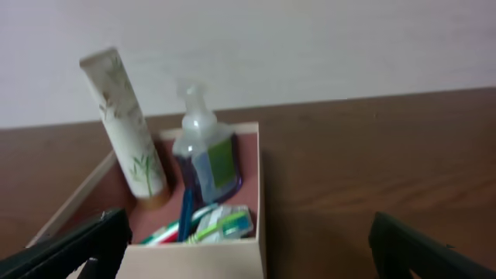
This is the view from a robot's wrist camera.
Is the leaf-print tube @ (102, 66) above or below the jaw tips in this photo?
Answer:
above
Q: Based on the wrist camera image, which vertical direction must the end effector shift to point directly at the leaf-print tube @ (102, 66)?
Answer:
up
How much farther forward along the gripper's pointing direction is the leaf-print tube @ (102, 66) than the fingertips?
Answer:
197 mm
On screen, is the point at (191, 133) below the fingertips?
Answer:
no
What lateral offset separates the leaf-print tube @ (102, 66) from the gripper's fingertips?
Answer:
left 152 mm
